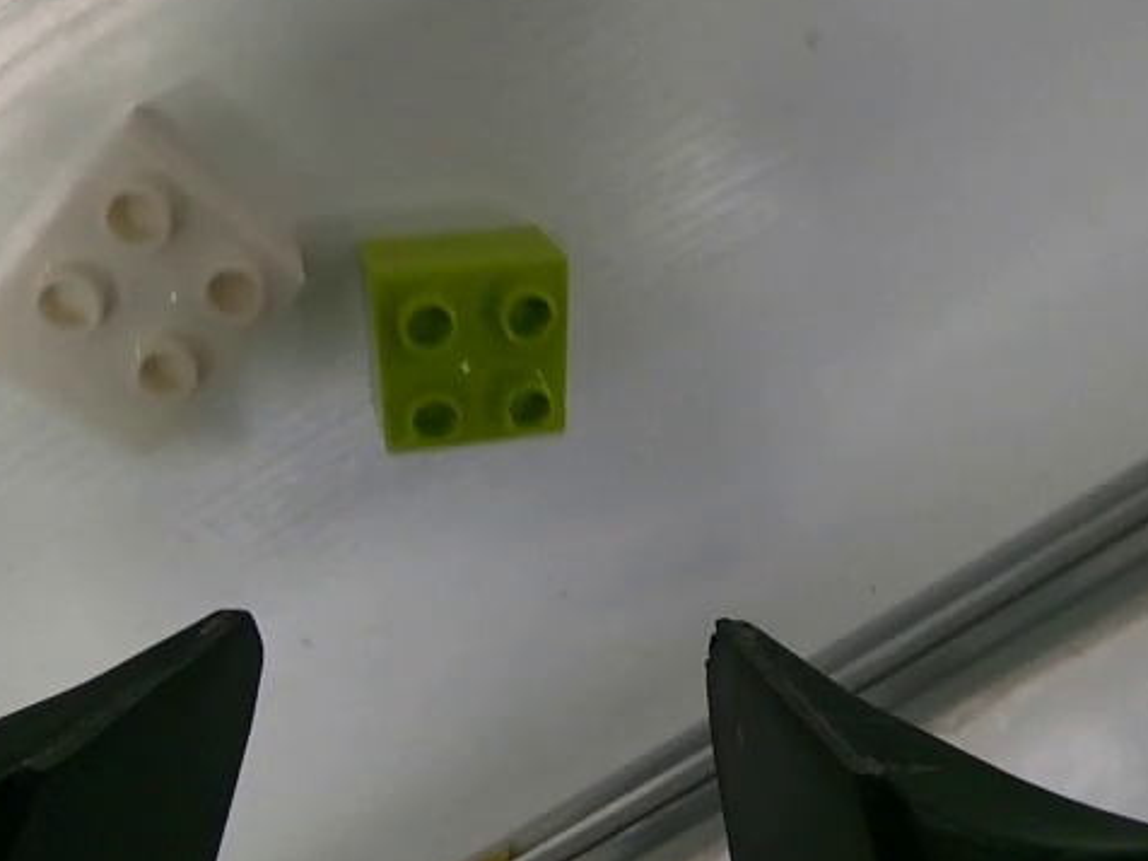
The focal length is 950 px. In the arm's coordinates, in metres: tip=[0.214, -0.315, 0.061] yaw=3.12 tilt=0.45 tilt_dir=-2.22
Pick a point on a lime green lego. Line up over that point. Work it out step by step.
Lime green lego: pixel (469, 307)
Where the gripper would land: (417, 504)
Gap right in the image ≈ 0.006 m
Gap up in the image ≈ 0.045 m
Image right, in the arm's axes = (cos(yaw), sin(yaw)) = (cos(3.12), sin(3.12)) = (-1.000, 0.022)
Image up, in the arm's axes = (-sin(yaw), cos(yaw)) = (-0.022, -1.000)
Move = gap right · image right + gap up · image up = 0.006 · (-1.000, 0.022) + 0.045 · (-0.022, -1.000) = (-0.007, -0.045) m
New position = tip + move = (0.214, -0.315) + (-0.007, -0.045) = (0.207, -0.360) m
Length of the move = √((-0.007)² + (-0.045)²) = 0.046 m
Lined up already (within 0.02 m)? 0.046 ≥ 0.02, so no
